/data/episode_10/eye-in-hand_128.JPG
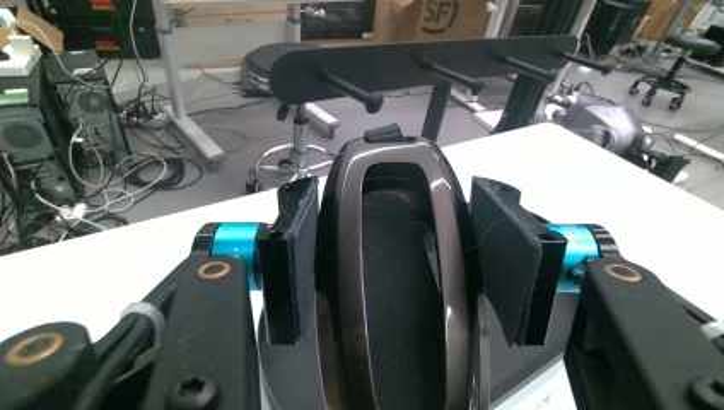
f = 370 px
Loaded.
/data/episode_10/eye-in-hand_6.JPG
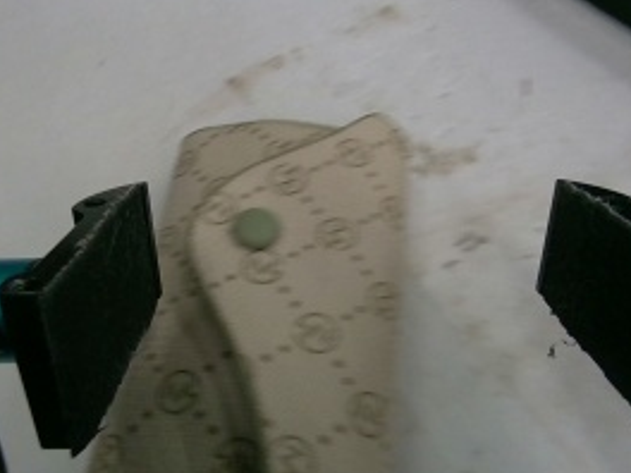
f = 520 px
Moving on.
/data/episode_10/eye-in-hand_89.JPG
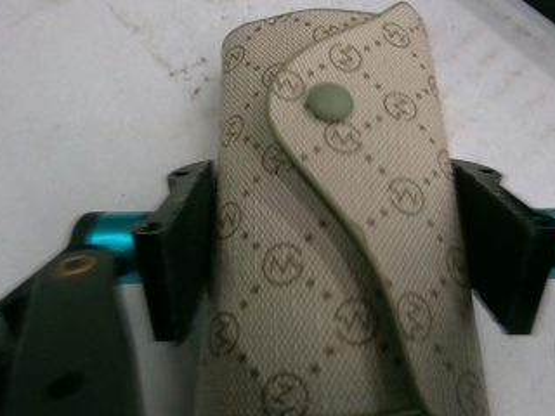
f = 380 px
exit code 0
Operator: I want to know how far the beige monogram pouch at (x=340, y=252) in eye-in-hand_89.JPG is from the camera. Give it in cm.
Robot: 7
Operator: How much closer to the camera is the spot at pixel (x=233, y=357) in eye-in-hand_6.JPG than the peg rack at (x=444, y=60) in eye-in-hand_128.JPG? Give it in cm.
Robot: 11
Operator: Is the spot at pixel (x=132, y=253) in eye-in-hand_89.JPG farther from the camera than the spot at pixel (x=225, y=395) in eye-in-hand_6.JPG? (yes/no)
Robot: no
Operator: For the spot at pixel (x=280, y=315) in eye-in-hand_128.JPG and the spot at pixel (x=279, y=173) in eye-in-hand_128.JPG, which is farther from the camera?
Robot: spot at pixel (x=279, y=173) in eye-in-hand_128.JPG
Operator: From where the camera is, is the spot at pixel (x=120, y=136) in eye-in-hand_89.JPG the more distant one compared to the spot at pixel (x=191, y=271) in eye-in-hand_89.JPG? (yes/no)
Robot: yes
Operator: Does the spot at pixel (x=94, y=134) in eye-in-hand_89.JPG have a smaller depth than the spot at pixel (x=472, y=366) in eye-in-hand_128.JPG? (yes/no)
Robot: no
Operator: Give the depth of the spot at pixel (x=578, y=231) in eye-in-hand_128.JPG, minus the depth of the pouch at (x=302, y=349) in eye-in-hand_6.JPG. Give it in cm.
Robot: -3
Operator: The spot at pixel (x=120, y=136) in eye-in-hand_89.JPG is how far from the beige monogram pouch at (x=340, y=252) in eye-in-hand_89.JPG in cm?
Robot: 8
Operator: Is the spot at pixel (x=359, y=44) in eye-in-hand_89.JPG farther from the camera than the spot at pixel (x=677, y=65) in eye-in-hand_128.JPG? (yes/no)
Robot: no
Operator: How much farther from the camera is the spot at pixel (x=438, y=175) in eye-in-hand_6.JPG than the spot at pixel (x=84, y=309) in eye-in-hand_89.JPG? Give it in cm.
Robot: 10
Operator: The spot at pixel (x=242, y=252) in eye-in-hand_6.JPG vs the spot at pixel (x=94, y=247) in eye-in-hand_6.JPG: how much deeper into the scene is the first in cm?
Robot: 4
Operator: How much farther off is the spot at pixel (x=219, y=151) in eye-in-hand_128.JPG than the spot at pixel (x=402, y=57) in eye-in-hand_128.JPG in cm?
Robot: 129
